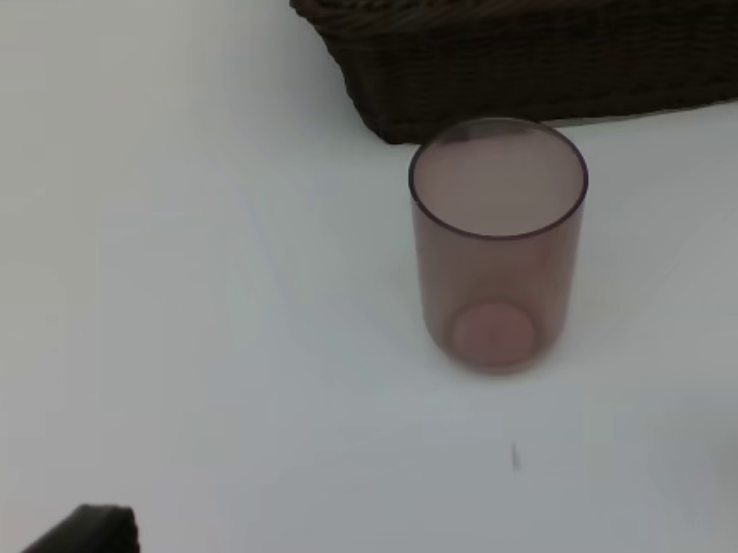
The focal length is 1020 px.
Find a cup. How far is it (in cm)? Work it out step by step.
Position in the image: (498, 184)
Opposite edges: (498, 120), (498, 372)
Size in the image = 372 - 120 = 252 px
Actual size: about 11.0 cm
Depth = focal length * actual size / size in the image = 1020 * 11.0 / 252 = 44.5 cm
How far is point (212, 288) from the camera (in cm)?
49.5
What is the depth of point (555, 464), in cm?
42.7
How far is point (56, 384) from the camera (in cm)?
46.2
